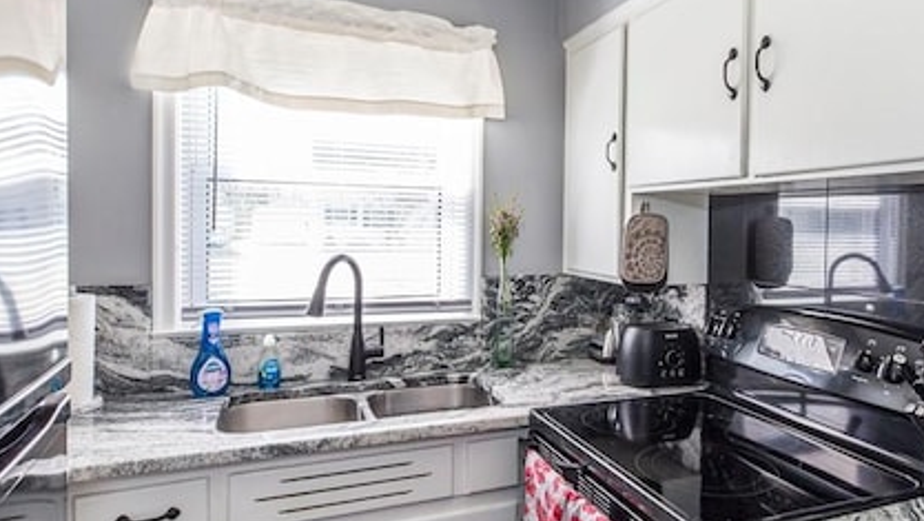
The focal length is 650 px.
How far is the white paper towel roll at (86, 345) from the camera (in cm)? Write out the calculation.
Opposite edges: (80, 292), (84, 412)
Real size: about 31.8 cm
Size in pixels = sqrt((84 - 80)^2 + (412 - 292)^2) = 120 px
Depth = focal length * real size / size in pixels = 650 * 31.8 / 120 = 172.2 cm
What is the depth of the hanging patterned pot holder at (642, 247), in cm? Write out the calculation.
Opposite edges: (646, 203), (643, 292)
Real size: about 26.9 cm
Size in pixels = sqrt((646 - 643)^2 + (292 - 203)^2) = 89 px
Depth = focal length * real size / size in pixels = 650 * 26.9 / 89 = 196.5 cm
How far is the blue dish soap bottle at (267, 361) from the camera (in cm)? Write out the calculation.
Opposite edges: (271, 333), (268, 390)
Real size: about 18.0 cm
Size in pixels = sqrt((271 - 268)^2 + (390 - 333)^2) = 57 px
Depth = focal length * real size / size in pixels = 650 * 18.0 / 57 = 205.3 cm
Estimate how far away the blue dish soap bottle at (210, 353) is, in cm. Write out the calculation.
Opposite edges: (210, 309), (210, 397)
Real size: about 26.4 cm
Size in pixels = 397 - 309 = 88 px
Depth = focal length * real size / size in pixels = 650 * 26.4 / 88 = 195.0 cm
